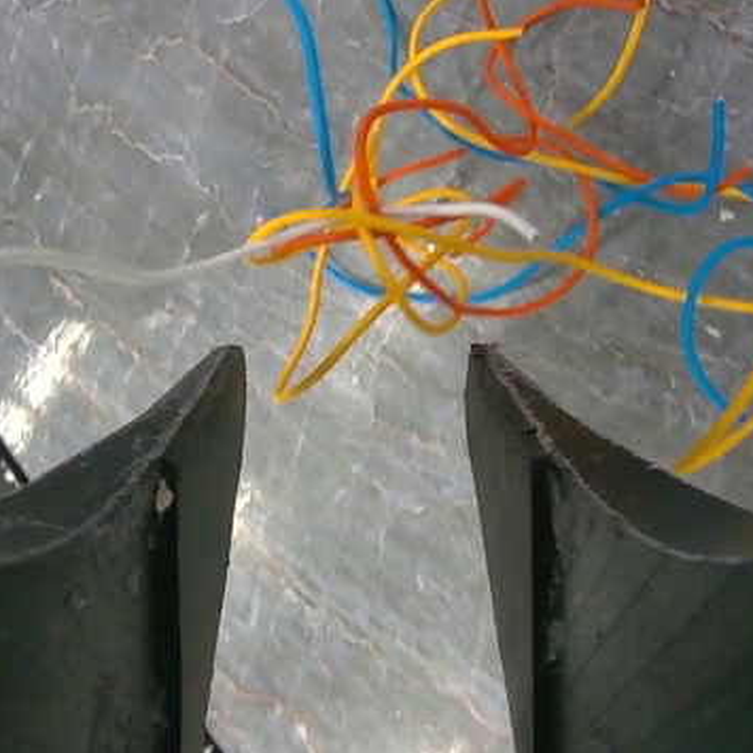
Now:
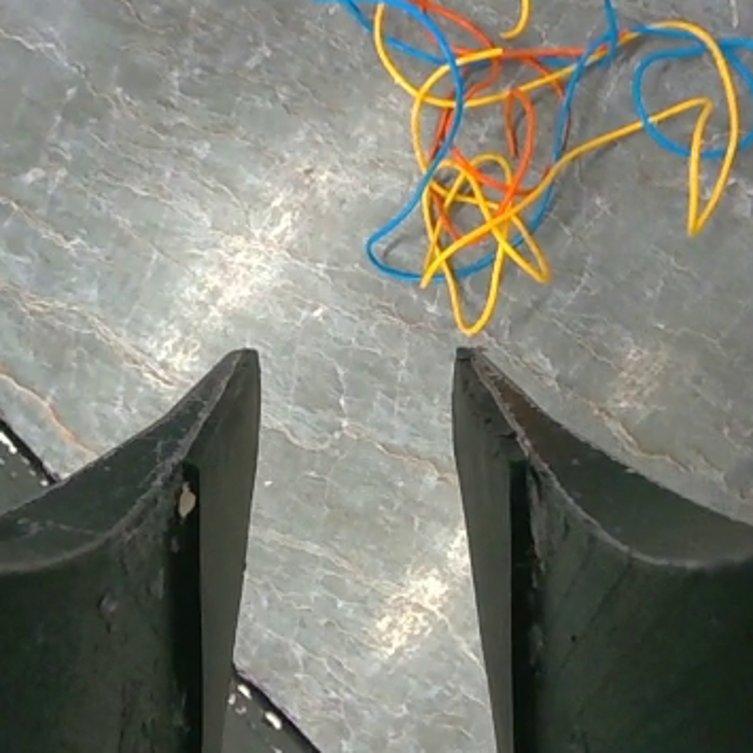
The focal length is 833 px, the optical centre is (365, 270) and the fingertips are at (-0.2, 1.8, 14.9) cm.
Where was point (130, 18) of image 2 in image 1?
[275, 126]
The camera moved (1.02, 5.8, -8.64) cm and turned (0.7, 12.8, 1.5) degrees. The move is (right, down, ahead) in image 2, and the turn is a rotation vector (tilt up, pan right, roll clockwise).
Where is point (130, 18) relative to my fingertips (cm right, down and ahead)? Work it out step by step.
In image 1: (275, 126)
Lens distortion: small
Corrected for the turn = (275, 126) rotated by (-0.7, -12.8, -1.5) degrees = (75, 134)
Parallax in y = 134 − 18 = 116 px
Pixels from centre = 134 − 270 = -136 px
Depth = (focal length × move down − pixels from centre × move ahead) / parallax = (833 × 5.8 − (-136) × (-8.64)) / 116 = (4831.4 − 1175.04) / 116 = 3656.36 / 116 = 31.5 cm
Right of the camera = (x − centre x) × depth / focal length = (130 − 365) × 31.5 / 833 = -8.9 cm
Down from the camera = (y − centre y) × depth / focal length = (18 − 270) × 31.5 / 833 = -9.5 cm
Offset = (right, down, depth) − fingertips = (-8.9, -9.5, 31.5) − (-0.2, 1.8, 14.9) = (-8.7, -11.3, 16.6) cm
Between the fingers? no
